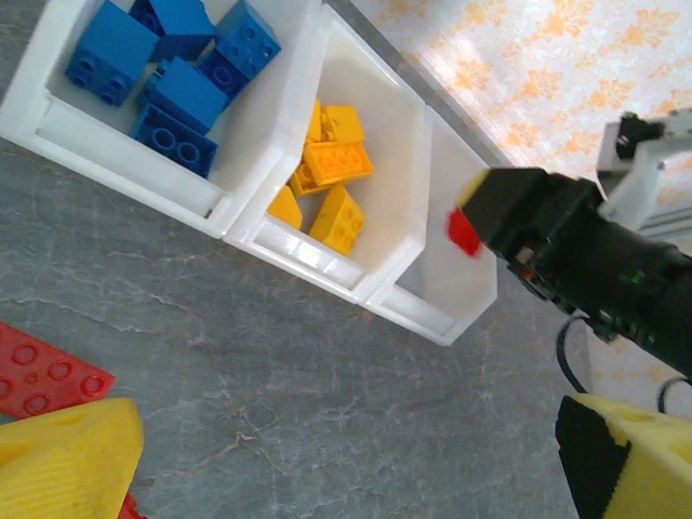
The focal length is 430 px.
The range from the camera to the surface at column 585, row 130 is 63.4 cm.
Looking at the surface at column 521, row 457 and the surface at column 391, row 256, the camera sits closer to the surface at column 391, row 256.
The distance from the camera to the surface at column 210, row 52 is 28.5 cm.
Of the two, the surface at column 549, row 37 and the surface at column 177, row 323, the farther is the surface at column 549, row 37.
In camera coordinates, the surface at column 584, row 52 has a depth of 52.5 cm.
